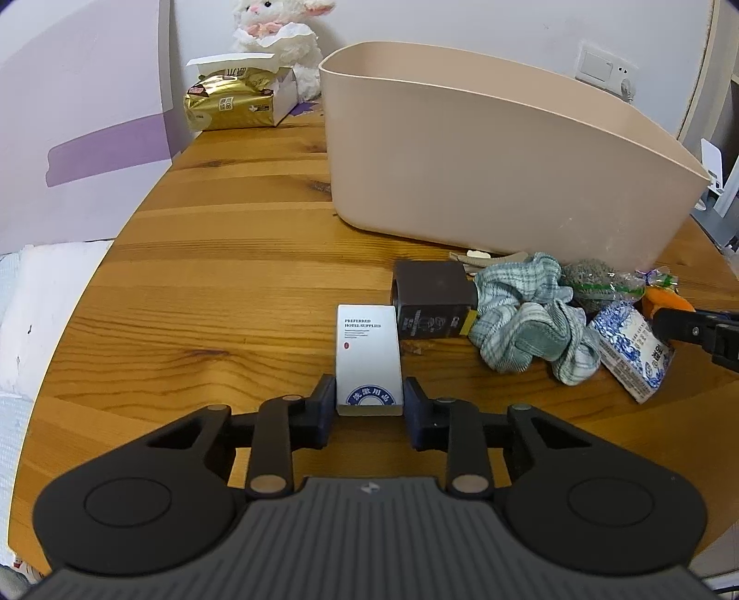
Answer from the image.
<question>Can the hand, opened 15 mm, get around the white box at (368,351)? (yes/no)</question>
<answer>No.</answer>
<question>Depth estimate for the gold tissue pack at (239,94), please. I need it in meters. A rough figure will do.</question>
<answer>About 0.37 m.</answer>
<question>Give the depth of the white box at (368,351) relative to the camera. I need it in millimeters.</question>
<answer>About 164 mm.</answer>
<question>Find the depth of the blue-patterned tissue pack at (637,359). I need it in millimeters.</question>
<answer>About 163 mm.</answer>
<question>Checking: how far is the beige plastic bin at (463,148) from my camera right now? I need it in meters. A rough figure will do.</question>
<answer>About 0.17 m.</answer>
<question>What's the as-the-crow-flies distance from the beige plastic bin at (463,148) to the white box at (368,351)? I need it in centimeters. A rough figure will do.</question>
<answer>About 12 cm.</answer>
